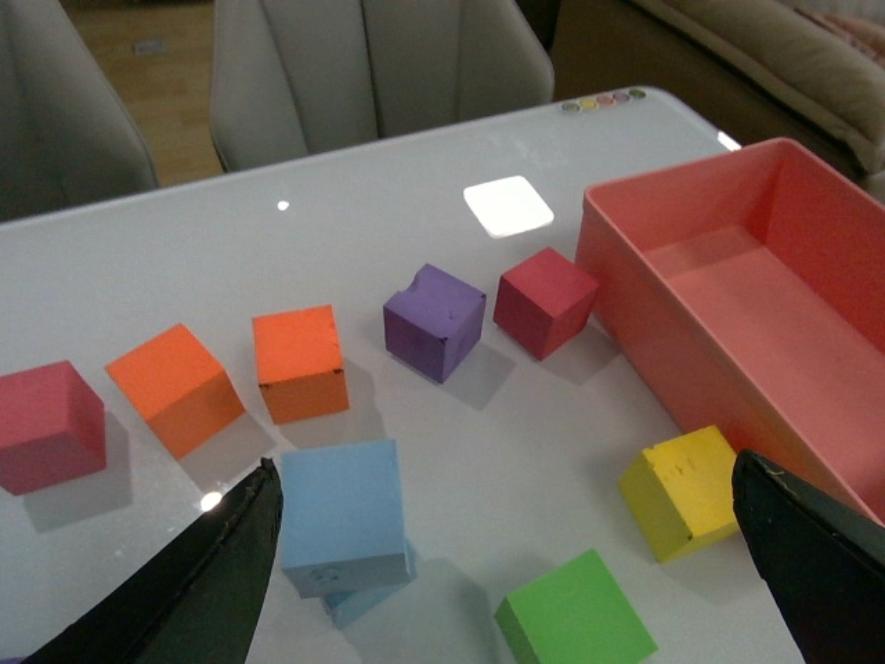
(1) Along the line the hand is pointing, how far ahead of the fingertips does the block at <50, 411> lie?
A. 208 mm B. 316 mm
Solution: A
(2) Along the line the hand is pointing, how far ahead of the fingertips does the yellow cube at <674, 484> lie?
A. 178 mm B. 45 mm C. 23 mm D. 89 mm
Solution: A
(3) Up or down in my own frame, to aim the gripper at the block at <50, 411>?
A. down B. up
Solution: A
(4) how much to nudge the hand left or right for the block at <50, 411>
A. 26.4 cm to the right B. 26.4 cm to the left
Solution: B
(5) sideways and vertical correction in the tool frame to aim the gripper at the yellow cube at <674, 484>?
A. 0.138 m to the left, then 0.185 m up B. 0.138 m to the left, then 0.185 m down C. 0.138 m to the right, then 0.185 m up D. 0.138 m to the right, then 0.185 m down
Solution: D
